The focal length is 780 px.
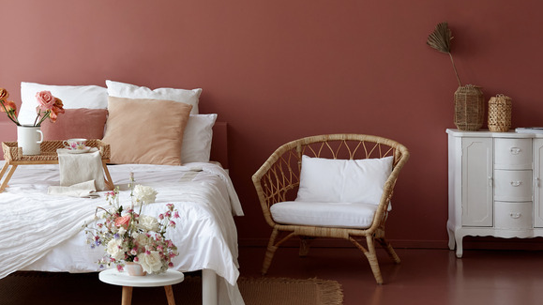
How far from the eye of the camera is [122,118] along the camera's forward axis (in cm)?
488

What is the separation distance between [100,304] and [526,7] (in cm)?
344

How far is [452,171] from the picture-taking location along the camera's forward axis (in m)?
5.28

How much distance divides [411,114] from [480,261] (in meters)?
1.09

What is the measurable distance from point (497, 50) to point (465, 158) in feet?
2.72

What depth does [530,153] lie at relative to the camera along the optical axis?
511 cm

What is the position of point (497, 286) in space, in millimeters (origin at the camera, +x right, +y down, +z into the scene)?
(1266, 752, 4418)

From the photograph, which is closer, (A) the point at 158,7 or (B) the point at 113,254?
(B) the point at 113,254

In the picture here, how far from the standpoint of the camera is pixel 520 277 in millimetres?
4647

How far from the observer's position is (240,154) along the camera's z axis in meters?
5.48

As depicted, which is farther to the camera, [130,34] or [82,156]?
[130,34]

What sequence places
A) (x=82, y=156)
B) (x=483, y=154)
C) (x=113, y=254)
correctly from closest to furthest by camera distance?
(x=113, y=254) < (x=82, y=156) < (x=483, y=154)

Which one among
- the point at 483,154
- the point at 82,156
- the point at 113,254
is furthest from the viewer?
the point at 483,154

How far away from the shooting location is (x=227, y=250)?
3.40m

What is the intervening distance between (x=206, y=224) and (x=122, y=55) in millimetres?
2332

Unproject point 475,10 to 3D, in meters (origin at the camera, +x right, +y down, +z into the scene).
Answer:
(1.39, -0.97, 5.37)

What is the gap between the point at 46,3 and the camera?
5.41 metres

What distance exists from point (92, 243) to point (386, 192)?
180 centimetres

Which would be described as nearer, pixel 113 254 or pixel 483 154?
pixel 113 254

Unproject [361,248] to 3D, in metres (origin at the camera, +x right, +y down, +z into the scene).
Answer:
(0.51, 0.55, 4.49)

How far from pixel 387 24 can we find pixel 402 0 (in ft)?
0.63

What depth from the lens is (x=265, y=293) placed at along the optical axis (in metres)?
4.21

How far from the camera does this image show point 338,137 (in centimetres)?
511
